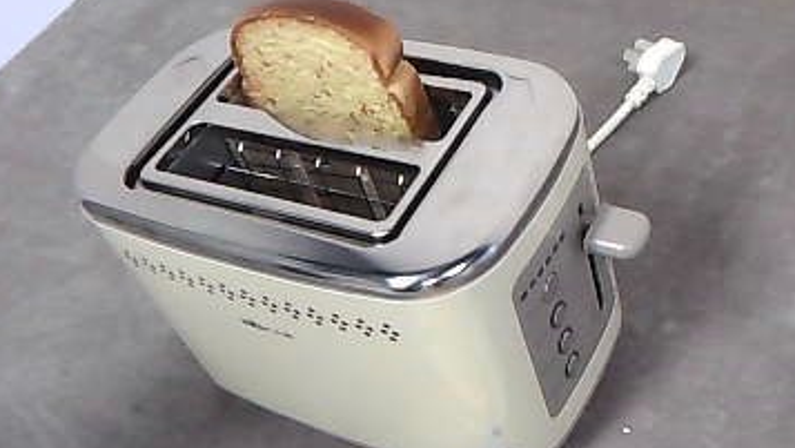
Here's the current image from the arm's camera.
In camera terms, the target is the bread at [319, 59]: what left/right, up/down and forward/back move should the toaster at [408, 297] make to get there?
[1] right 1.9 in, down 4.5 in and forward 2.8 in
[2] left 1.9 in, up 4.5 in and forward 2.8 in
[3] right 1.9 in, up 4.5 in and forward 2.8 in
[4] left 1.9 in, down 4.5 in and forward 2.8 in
[2] left 1.9 in, up 4.5 in and forward 2.8 in
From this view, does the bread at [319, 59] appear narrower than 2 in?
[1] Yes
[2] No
[2] No
